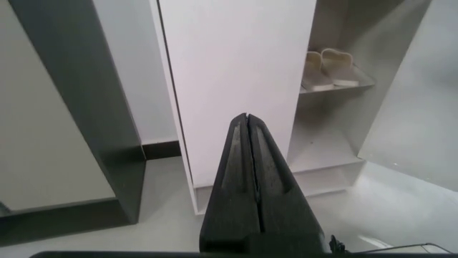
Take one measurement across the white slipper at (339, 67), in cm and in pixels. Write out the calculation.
True size: about 8.6 cm
Endpoints: (321, 67), (353, 67)
Size in the image = 353 - 321 = 32 px
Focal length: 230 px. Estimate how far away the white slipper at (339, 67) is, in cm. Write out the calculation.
Distance = focal length * true size / size in the image = 230 * 8.6 / 32 = 61.8 cm
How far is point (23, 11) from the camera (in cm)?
32.0
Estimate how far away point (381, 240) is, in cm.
63.3
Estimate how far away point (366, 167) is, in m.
0.727
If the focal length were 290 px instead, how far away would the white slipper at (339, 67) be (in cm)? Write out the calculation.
Distance = focal length * true size / size in the image = 290 * 8.6 / 32 = 77.9 cm
